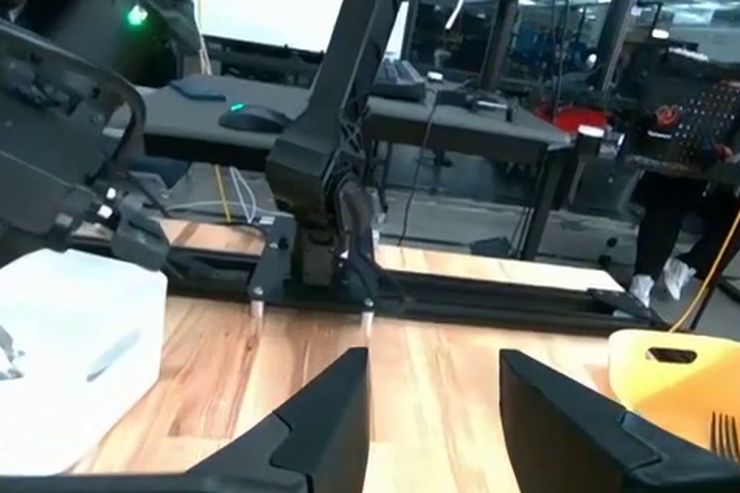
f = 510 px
How far left/right, up/down and in/out from the fingertips is the yellow bin at (683,375) (centimeters)?
Answer: 23.4 cm to the right, then 16.9 cm down, then 27.4 cm forward
How far left/right, up/down and in/out from the fingertips is the fork at (723,437) (centimeters)?
Answer: 26.0 cm to the right, then 21.0 cm down, then 24.4 cm forward
